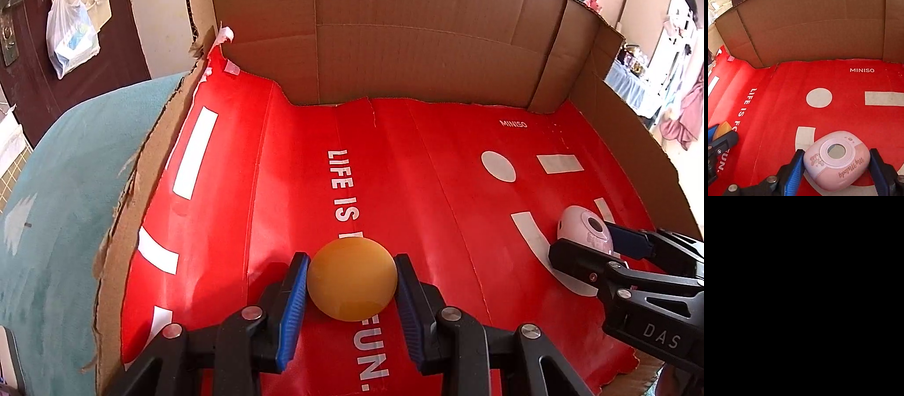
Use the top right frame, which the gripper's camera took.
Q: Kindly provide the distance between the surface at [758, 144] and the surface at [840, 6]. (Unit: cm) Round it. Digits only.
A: 19
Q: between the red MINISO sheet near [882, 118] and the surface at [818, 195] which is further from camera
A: red MINISO sheet near [882, 118]
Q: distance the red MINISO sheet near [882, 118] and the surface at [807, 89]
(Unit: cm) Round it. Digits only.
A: 10
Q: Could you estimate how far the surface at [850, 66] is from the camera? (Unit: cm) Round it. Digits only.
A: 20
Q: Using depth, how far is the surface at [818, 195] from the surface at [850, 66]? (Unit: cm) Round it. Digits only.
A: 17
